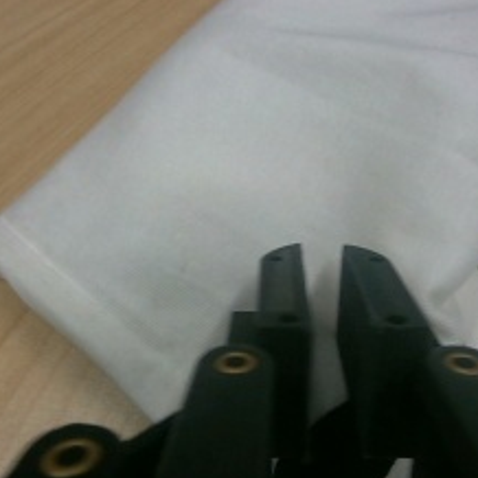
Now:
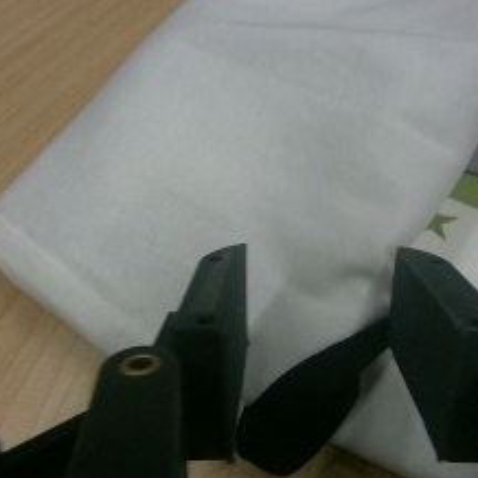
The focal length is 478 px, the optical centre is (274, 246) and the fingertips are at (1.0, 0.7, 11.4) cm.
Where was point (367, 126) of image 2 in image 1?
[417, 154]
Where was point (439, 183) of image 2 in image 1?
out of view
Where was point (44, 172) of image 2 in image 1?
[60, 179]
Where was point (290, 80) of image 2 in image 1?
[329, 95]
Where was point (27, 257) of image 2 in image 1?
[43, 276]
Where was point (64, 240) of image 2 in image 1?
[85, 260]
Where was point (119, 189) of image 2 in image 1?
[147, 207]
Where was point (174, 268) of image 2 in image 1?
[206, 299]
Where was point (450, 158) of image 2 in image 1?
out of view
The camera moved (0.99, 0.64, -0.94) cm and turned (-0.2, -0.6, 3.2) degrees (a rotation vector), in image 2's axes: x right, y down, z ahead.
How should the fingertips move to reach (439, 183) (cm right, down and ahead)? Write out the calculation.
In image 1: out of view, so can't triangulate
Depth ≈ 13.0 cm
Right of the camera = (x - centre x) * depth / focal length = (439 - 274) * 13.0 / 478 = 4.5 cm
Down from the camera = (y - centre y) * depth / focal length = (183 - 246) * 13.0 / 478 = -1.7 cm
From the fingertips = (right, down, depth) - fingertips = (4.5, -1.7, 13.0) - (1.0, 0.7, 11.4) = (3.5, -2.4, 1.6) cm
Would the fingertips close on that exact spot? no
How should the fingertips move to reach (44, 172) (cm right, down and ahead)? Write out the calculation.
In image 1: (60, 179)
Lens distortion: small
Without the rotation = (60, 179) rotated by (0.2, 0.6, -3.2) degrees = (62, 189)
Disparity in x = 62 - 44 = 18 px
Pixels from centre = 62 - 274 = -212 px
Depth = (focal length * move right - pixels from centre * move ahead) / disparity = (478 * 0.99 - (-212) * (-0.94)) / 18 = (473.22 - 199.28) / 18 = 273.94 / 18 = 15.2 cm
Right of the camera = (x - centre x) * depth / focal length = (44 - 274) * 15.2 / 478 = -7.3 cm
Down from the camera = (y - centre y) * depth / focal length = (172 - 246) * 15.2 / 478 = -2.4 cm
From the fingertips = (right, down, depth) - fingertips = (-7.3, -2.4, 15.2) - (1.0, 0.7, 11.4) = (-8.3, -3.1, 3.8) cm
Would the fingertips close on that exact spot? no
